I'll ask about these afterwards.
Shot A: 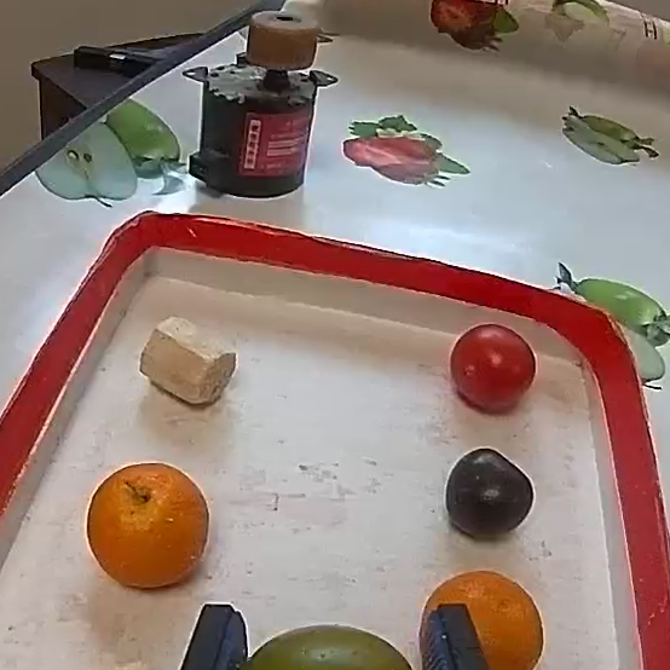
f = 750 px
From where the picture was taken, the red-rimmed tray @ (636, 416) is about 255mm away.
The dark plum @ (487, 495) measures 28mm across.
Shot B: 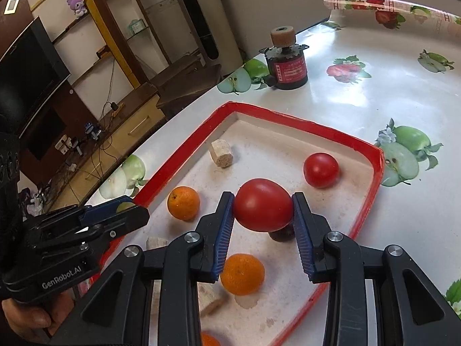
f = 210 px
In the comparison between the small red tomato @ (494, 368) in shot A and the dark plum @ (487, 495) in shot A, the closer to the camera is the dark plum.
